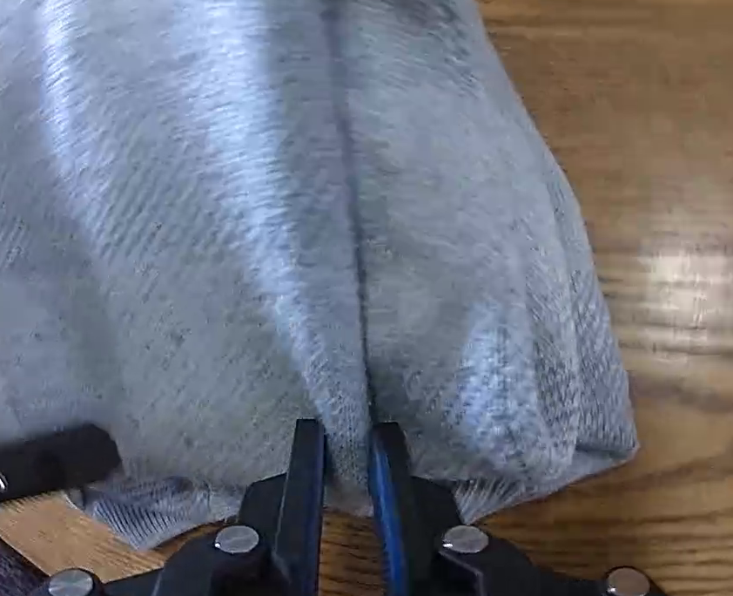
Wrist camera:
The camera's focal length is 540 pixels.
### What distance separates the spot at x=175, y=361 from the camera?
about 12.3 cm

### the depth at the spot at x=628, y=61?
about 16.6 cm

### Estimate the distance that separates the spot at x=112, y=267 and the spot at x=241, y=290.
about 3.4 cm

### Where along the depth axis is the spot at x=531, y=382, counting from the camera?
about 11.6 cm

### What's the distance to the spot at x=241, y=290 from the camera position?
about 11.6 cm

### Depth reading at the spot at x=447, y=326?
about 11.9 cm

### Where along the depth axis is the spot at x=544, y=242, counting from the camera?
about 12.8 cm

